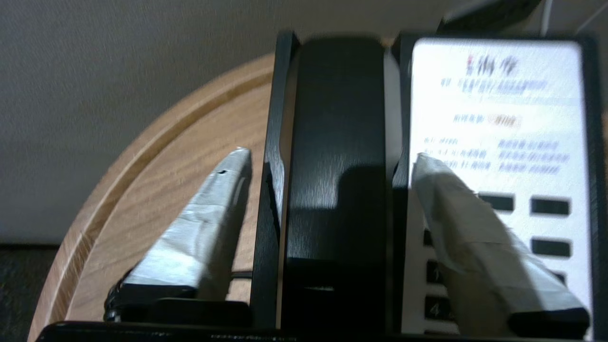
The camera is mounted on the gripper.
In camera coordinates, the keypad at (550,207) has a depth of 0.129 meters.
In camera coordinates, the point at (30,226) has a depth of 0.502 meters.
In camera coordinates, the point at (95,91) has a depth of 0.296 meters.
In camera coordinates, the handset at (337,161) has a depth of 0.112 meters.
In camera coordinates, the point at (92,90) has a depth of 0.292 meters.
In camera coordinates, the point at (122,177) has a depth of 0.206 meters.
